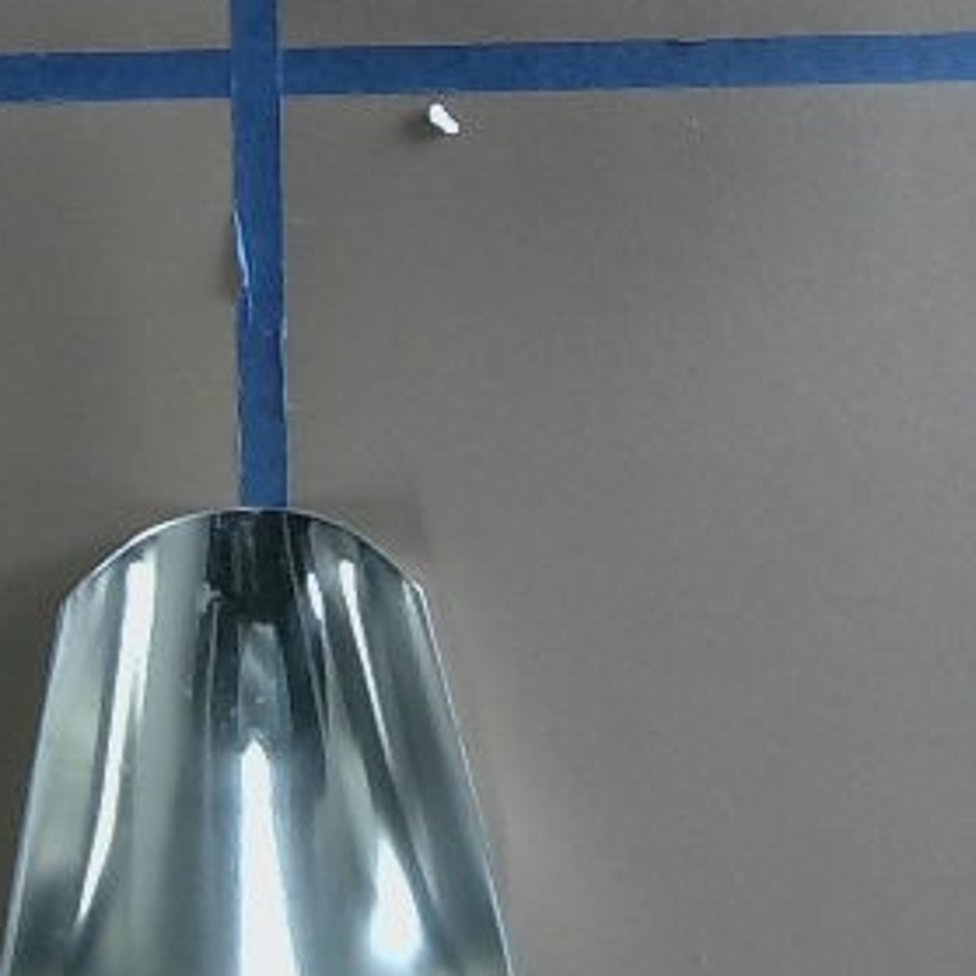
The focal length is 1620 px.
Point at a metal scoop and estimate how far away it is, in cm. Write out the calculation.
Pixel: (257, 876)
Edges: (22, 829), (484, 829)
Size in the image = 484 - 22 = 462 px
Physical size ≈ 8.8 cm
Depth = focal length · physical size / size in the image = 1620 · 8.8 / 462 = 30.9 cm
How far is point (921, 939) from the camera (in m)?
0.334
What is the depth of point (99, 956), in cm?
30.0
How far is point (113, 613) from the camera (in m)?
0.314
